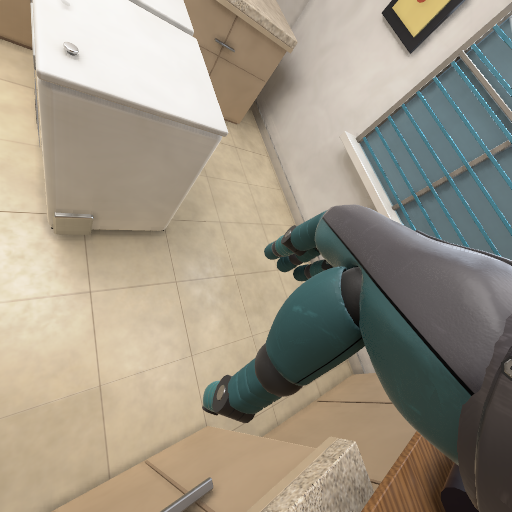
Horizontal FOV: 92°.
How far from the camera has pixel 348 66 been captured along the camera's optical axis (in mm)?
2060

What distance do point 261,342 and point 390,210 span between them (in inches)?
51.86

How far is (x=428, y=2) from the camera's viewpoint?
157.7 centimetres

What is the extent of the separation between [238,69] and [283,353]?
263.7cm

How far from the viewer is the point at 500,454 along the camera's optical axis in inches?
1.45

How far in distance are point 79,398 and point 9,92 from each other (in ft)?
5.744

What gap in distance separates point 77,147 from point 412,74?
2.114 meters

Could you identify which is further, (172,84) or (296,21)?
(296,21)

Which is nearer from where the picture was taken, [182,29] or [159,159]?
[159,159]

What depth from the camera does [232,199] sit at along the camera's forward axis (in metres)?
2.149

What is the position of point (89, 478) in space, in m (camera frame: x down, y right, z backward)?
(0.896, -0.671, -0.984)

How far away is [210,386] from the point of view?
13.3 centimetres

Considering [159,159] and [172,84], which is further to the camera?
[159,159]

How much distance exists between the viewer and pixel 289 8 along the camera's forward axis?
7.675ft

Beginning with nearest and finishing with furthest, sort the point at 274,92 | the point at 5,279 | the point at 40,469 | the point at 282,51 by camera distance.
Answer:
the point at 40,469, the point at 5,279, the point at 282,51, the point at 274,92

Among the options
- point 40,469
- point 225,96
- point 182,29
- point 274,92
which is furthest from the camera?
point 274,92

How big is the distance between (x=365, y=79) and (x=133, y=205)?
2.022 metres

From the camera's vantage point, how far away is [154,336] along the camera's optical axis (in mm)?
1336

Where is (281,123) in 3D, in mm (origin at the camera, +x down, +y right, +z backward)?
(-1450, 279, -2673)

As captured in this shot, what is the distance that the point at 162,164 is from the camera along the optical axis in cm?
106.5

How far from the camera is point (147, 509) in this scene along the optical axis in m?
0.700

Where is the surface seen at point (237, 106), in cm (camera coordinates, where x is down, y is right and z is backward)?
(-151.0, -18.7, -246.7)

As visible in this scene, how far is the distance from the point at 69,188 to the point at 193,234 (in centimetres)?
81.1
